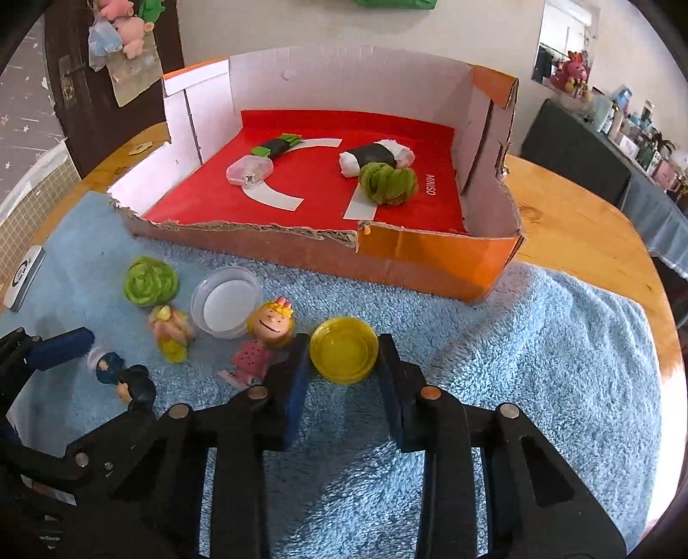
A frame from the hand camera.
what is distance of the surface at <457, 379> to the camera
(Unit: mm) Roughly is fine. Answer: 103 millimetres.
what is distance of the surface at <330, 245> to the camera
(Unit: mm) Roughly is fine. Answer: 119 millimetres.
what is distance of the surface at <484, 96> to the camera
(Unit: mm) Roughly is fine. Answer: 153 millimetres.
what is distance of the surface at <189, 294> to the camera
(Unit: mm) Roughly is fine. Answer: 142 millimetres.
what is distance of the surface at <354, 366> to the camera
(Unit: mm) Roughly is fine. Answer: 113 millimetres.
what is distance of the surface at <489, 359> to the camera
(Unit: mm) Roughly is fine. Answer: 108 millimetres.
